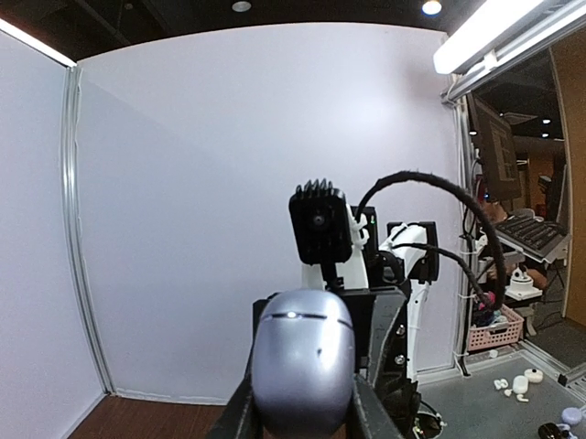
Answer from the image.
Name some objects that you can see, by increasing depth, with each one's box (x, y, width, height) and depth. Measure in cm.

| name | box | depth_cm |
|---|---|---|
| black object | [289, 179, 64, 113] | 19.6 |
| white plastic part | [407, 281, 23, 100] | 51.8 |
| black object | [386, 221, 54, 62] | 52.3 |
| white plastic part | [513, 376, 16, 19] | 55.2 |
| white plastic part | [524, 369, 20, 14] | 56.4 |
| computer monitor | [469, 95, 53, 106] | 59.2 |
| black keyboard | [495, 216, 74, 45] | 60.3 |
| pink plastic basket | [468, 305, 56, 47] | 78.2 |

